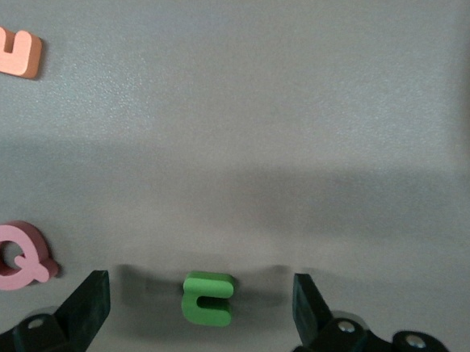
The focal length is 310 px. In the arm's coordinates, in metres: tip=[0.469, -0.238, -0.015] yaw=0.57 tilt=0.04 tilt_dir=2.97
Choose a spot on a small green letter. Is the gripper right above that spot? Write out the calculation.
Small green letter: pixel (208, 297)
Where the gripper would land: (201, 288)
Offset right in the picture ≈ 0.004 m
Offset up in the picture ≈ 0.000 m
Picture right, in the arm's axes = (cos(yaw), sin(yaw)) = (cos(0.57), sin(0.57)) = (0.842, 0.540)
Picture up, in the arm's axes = (-sin(yaw), cos(yaw)) = (-0.540, 0.842)
Move = offset right · picture right + offset up · picture up = 0.004 · (0.842, 0.540) + 0.000 · (-0.540, 0.842) = (0.003, 0.002) m
New position = tip + move = (0.469, -0.238) + (0.003, 0.002) = (0.472, -0.236) m
Length of the move = √(0.003² + 0.002²) = 0.004 m
Lined up (within 0.02 m)? 0.004 < 0.02, so yes
